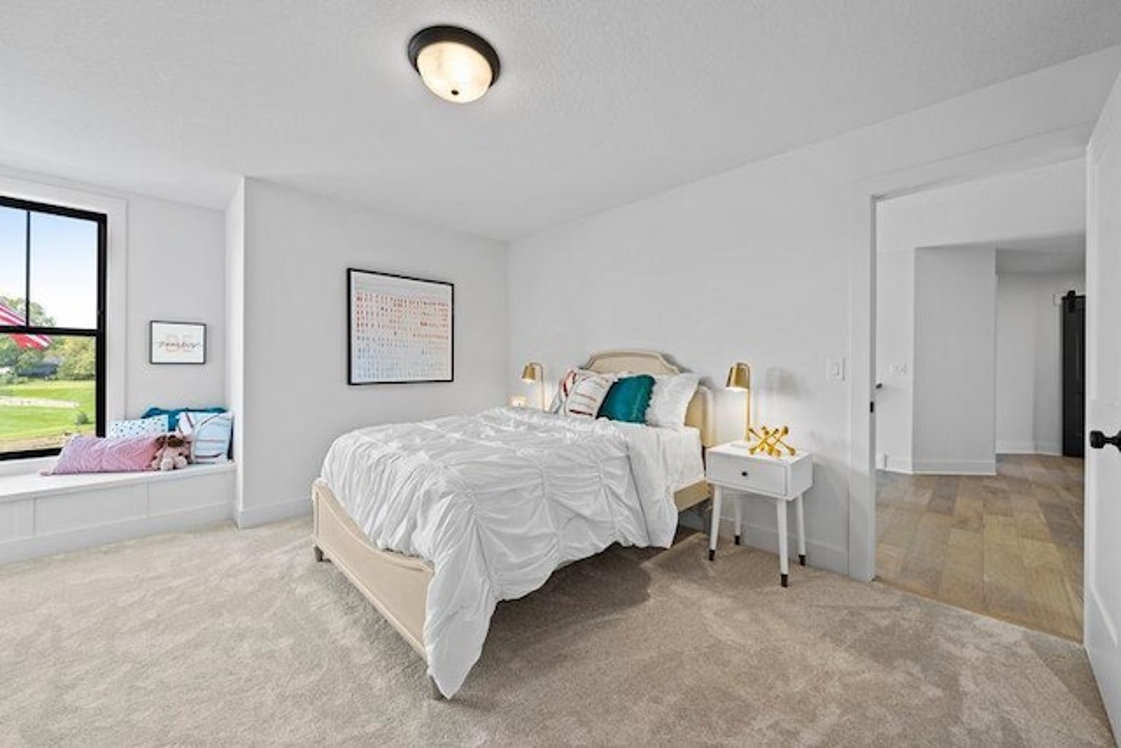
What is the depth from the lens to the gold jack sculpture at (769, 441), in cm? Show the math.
Edge pixels: (748, 448), (795, 448)
True size parallel to the image plane ≈ 27.2 cm
Size in the image = 795 − 748 = 47 px
Focal length ≈ 480 px
Depth = focal length × true size ÷ size in the image = 480 × 27.2 ÷ 47 = 277.8 cm
